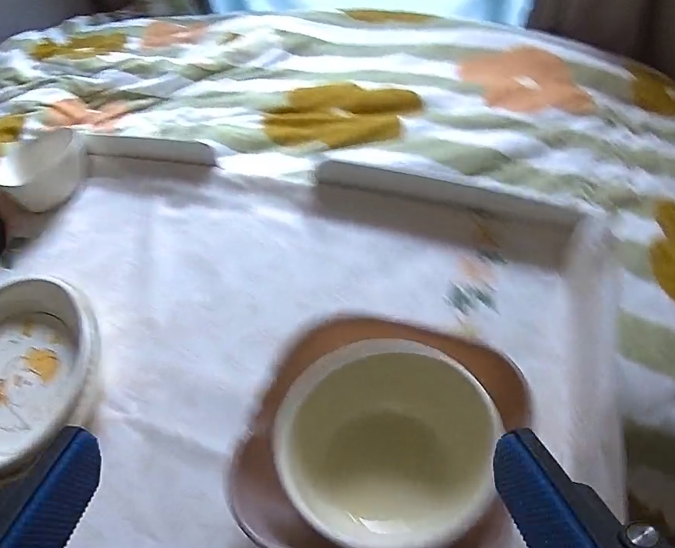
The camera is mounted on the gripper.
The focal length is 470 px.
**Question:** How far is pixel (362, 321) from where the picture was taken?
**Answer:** 26.9 cm

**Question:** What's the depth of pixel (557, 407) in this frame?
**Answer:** 29.0 cm

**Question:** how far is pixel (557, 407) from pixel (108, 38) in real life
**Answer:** 144.9 cm

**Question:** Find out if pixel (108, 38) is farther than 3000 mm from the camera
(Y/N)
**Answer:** N

